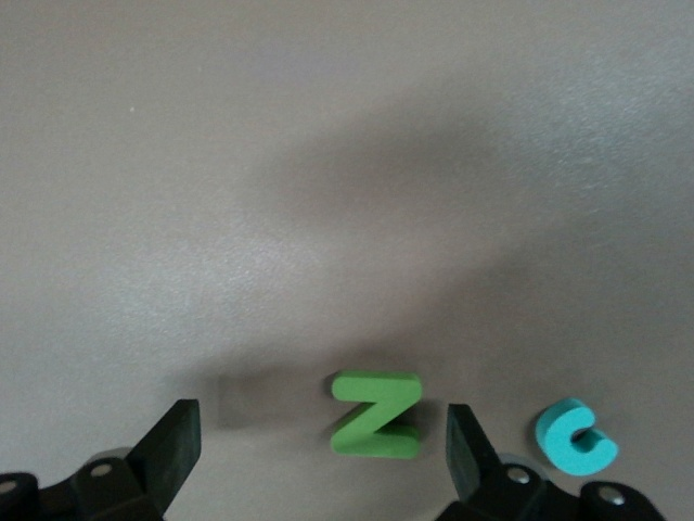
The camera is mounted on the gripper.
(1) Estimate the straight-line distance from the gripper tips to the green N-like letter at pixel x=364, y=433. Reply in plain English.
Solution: Distance from the fingertips to the green N-like letter at pixel x=364, y=433: 2.1 cm.
